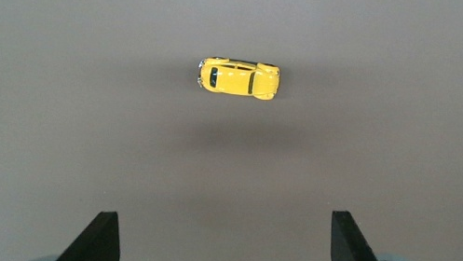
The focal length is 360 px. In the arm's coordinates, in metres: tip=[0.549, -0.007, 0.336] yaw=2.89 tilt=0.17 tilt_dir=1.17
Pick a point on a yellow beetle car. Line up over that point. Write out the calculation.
Yellow beetle car: at (228, 75)
Where the gripper would land: (246, 68)
Offset right in the image ≈ -0.023 m
Offset up in the image ≈ -0.008 m
Image right, in the arm's axes = (cos(yaw), sin(yaw)) = (cos(2.89), sin(2.89)) = (-0.969, 0.249)
Image up, in the arm's axes = (-sin(yaw), cos(yaw)) = (-0.249, -0.969)
Move = offset right × image right + offset up × image up = -0.023 × (-0.969, 0.249) + (-0.008) × (-0.249, -0.969) = (0.024, 0.002) m
Goal = tip + move = (0.549, -0.007) + (0.024, 0.002) = (0.573, -0.005) m
Length of the move = √(0.024² + 0.002²) = 0.024 m
Already lined up (within 0.02 m)? 0.024 ≥ 0.02, so no
